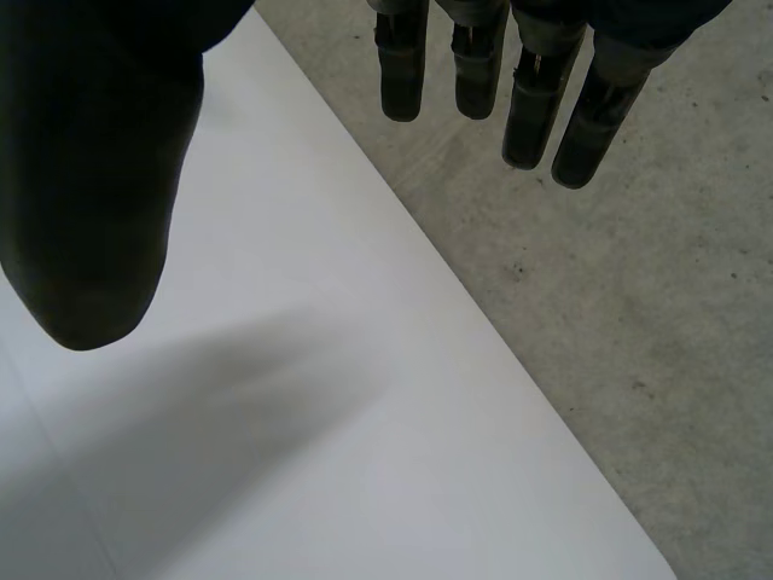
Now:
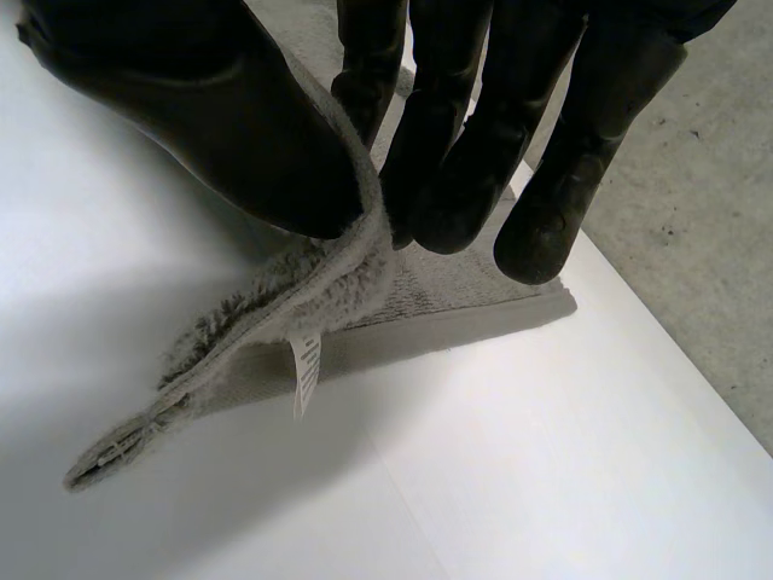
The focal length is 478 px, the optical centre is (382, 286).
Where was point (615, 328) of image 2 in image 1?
[459, 369]
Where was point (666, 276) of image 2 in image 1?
[517, 309]
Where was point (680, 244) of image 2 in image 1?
[529, 281]
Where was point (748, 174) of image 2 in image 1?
[581, 221]
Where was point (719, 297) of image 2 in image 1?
[560, 330]
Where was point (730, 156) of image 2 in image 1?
[567, 204]
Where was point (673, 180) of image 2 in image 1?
[522, 222]
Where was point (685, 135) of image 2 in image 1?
[532, 183]
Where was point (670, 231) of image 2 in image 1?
[521, 269]
